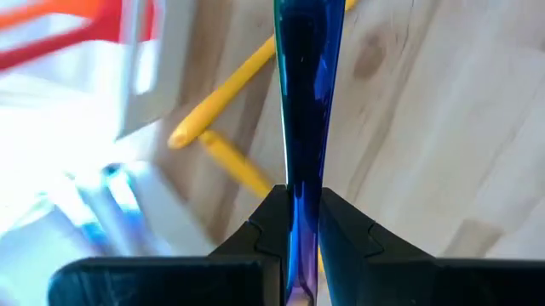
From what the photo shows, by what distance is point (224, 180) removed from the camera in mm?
248

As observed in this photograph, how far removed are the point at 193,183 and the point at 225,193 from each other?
0.031 metres

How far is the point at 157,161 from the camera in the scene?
0.255 metres

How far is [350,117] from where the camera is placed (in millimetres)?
213

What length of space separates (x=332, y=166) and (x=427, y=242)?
0.337ft

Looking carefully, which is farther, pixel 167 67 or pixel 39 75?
pixel 39 75

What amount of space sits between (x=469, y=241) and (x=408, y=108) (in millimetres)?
122

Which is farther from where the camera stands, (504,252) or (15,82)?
(15,82)

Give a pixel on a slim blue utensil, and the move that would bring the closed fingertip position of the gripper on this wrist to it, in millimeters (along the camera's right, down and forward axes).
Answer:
(306, 94), offset (-1, -36, -32)

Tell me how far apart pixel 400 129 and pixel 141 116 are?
18.6cm

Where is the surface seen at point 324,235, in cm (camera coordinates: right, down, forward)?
(1.6, 2.5, 8.7)

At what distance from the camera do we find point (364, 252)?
0.060 metres

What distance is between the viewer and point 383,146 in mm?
214

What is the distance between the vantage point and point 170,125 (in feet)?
0.794

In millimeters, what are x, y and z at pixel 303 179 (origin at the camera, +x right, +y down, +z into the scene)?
(9, 8, 90)

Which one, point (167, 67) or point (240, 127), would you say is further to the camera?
point (240, 127)

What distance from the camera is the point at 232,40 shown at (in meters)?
0.213

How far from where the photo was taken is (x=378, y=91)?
0.204m
